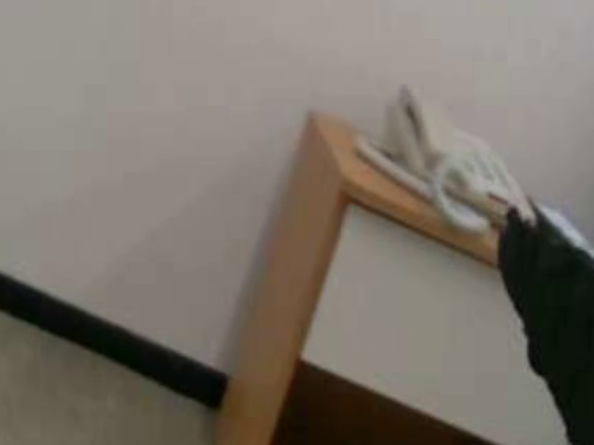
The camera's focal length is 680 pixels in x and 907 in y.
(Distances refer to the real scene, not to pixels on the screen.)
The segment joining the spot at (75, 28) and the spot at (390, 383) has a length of 0.608 metres.
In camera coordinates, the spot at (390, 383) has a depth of 0.785 metres.
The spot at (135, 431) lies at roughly 1.034 metres from the camera.
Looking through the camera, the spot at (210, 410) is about 1.166 metres away.
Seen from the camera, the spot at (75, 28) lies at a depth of 1.000 metres.
